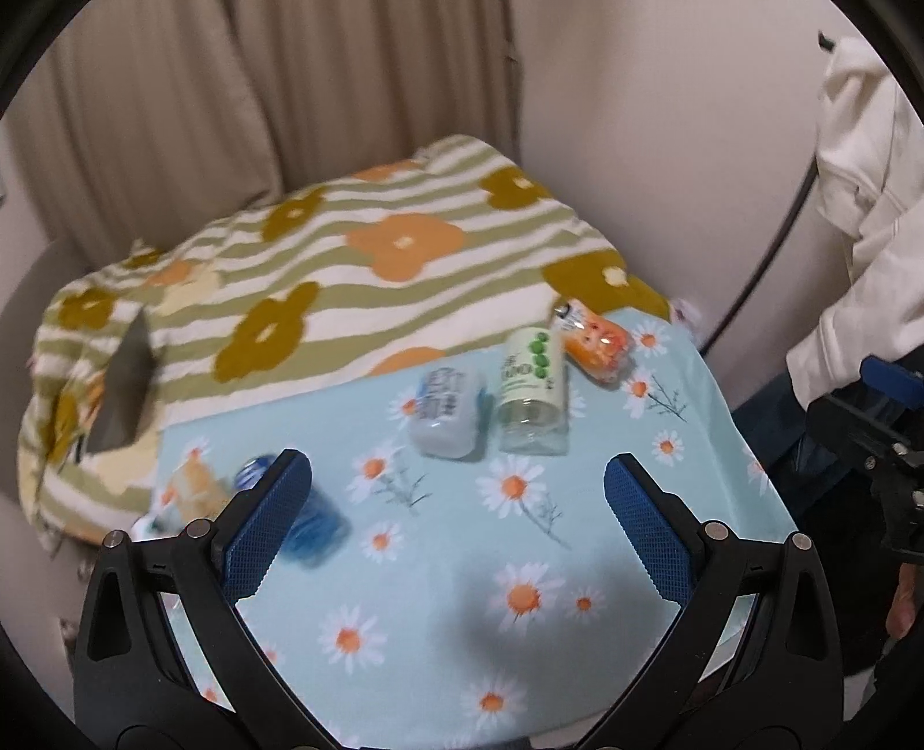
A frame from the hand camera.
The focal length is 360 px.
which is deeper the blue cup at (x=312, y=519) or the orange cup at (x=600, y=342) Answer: The orange cup.
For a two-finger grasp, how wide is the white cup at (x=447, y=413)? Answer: 6.0 cm.
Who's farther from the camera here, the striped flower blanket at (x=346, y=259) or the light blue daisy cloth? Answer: The striped flower blanket.
